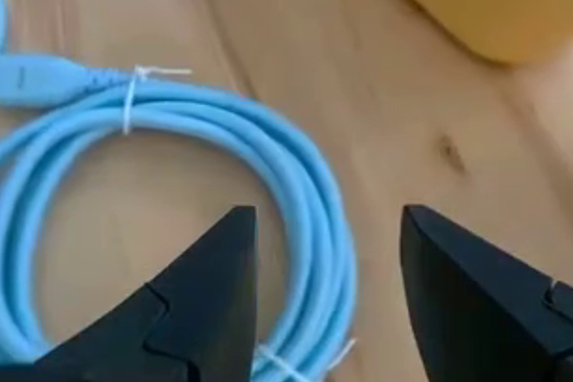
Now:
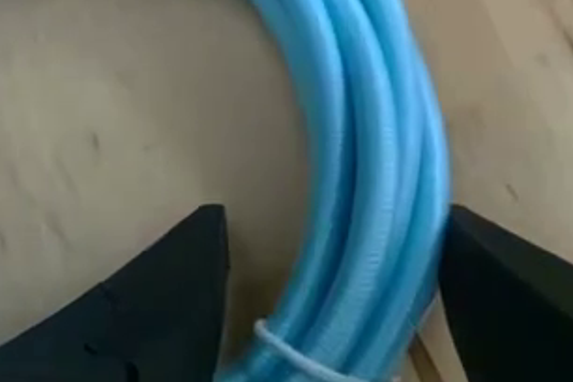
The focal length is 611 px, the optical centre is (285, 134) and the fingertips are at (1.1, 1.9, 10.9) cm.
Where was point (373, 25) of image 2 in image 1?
[324, 204]
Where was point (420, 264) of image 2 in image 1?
[343, 324]
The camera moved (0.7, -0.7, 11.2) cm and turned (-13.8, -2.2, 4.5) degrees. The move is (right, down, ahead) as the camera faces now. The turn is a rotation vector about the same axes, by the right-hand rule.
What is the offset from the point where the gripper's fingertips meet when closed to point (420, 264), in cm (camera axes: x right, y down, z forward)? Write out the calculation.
Same point in image 1: (343, 324)
Lens distortion: small
Corrected for the turn = (343, 324) rotated by (13.8, 2.2, -4.5) degrees = (372, 166)
Shift in y = 166 - 264 = -98 px
Pixels from centre = 166 - 134 = 32 px
Depth = (focal length × move down - pixels from centre × move ahead) / shift = (611 × (-0.7) - 32 × 11.2) / (-98) = (-427.7 - 358.4) / (-98) = -786.1 / (-98) = 8.0 cm
Right of the camera = (x - centre x) × depth / focal length = (420 - 285) × 8.0 / 611 = 1.8 cm
Down from the camera = (y - centre y) × depth / focal length = (264 - 134) × 8.0 / 611 = 1.7 cm
From the fingertips = (right, down, depth) - fingertips = (1.8, 1.7, 8.0) - (1.1, 1.9, 10.9) = (0.7, -0.2, -2.9) cm
Between the fingers? maybe
